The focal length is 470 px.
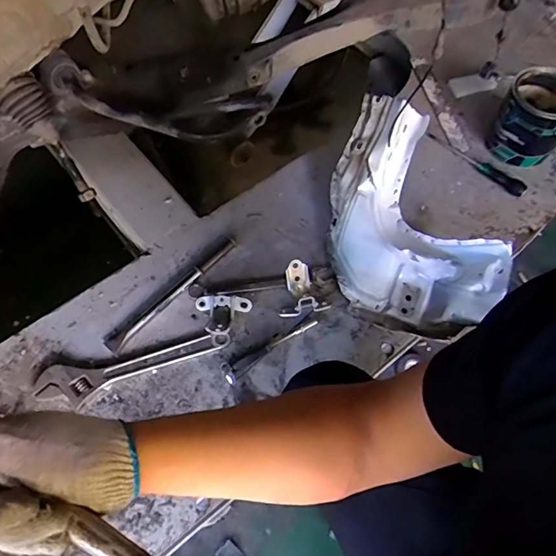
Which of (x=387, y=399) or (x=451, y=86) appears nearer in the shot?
(x=387, y=399)

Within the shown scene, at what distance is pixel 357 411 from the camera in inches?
16.86

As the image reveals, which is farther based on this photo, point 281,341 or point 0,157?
point 281,341

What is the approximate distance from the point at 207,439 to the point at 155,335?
537 millimetres

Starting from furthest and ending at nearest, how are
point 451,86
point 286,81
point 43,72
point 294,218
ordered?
point 286,81, point 451,86, point 294,218, point 43,72

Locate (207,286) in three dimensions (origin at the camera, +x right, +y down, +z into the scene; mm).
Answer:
(-143, 17, 950)

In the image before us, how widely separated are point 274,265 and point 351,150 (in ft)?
0.997

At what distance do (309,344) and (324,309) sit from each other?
7.9 centimetres

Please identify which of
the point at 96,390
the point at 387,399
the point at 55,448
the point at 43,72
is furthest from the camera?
the point at 96,390

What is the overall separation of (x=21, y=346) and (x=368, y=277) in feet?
2.267

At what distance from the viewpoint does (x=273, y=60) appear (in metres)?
0.781

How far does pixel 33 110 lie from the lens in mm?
630

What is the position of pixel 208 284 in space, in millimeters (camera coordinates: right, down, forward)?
(-141, 13, 948)

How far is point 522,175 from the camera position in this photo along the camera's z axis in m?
1.086

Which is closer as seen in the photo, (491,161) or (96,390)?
(96,390)

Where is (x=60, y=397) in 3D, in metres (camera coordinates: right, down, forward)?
(-0.394, 0.216, 0.838)

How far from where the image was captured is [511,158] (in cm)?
108.2

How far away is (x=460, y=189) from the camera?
1.077m

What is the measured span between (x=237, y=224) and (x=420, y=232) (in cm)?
39.3

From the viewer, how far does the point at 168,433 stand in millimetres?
390

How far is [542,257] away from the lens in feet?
5.055

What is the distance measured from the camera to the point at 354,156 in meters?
1.014

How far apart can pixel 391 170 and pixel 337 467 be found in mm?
749
